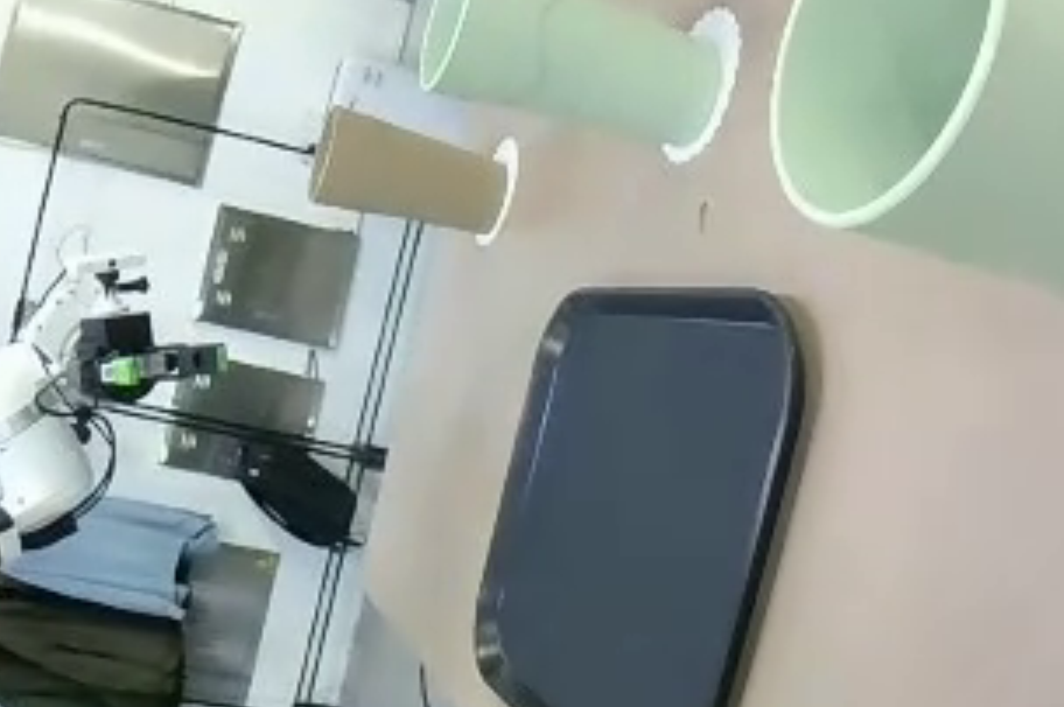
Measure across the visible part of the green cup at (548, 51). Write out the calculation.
Real size: about 17.3 cm
Opposite edges: (428, 11), (717, 108)
Size in pixels = sqrt((717 - 428)^2 + (108 - 11)^2) = 305 px
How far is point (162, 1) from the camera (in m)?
3.993
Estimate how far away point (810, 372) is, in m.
0.544
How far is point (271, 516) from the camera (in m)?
4.189
